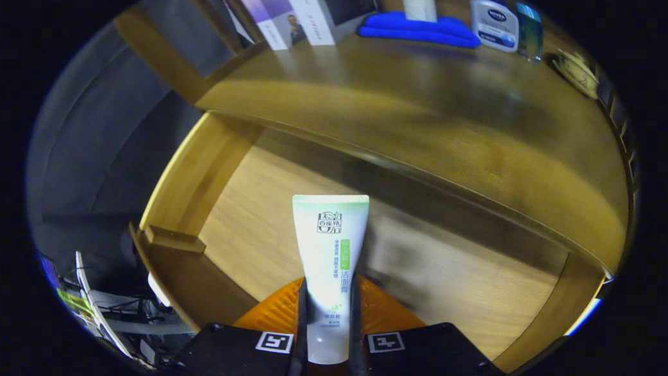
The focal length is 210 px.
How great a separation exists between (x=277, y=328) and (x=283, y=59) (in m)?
0.295

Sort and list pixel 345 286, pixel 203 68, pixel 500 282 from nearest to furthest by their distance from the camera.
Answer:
1. pixel 345 286
2. pixel 500 282
3. pixel 203 68

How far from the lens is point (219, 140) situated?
25.3 cm

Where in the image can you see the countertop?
(431,117)

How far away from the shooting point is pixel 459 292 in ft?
0.564

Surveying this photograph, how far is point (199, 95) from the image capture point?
0.220m

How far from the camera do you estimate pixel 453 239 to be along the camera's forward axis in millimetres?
203

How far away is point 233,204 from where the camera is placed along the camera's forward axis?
28.2 centimetres

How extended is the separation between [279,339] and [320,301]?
0.061 metres

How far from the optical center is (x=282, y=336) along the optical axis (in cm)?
6.0

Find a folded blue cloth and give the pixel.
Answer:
(418, 27)

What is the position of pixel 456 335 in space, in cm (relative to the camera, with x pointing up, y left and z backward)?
(-6.6, -4.9, -5.1)

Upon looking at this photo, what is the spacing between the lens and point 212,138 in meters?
0.241

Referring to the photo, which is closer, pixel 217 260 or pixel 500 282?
pixel 500 282

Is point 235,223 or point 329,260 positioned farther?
point 235,223

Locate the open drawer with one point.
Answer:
(264, 213)

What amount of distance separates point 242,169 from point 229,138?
2.42 inches

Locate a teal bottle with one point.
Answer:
(530, 31)

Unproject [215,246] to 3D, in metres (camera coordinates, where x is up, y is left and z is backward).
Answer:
(-0.094, 0.171, -0.259)

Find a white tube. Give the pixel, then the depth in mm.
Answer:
[330, 258], 121 mm

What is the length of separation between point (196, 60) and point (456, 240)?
94.0 centimetres

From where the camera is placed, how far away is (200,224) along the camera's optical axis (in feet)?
0.884
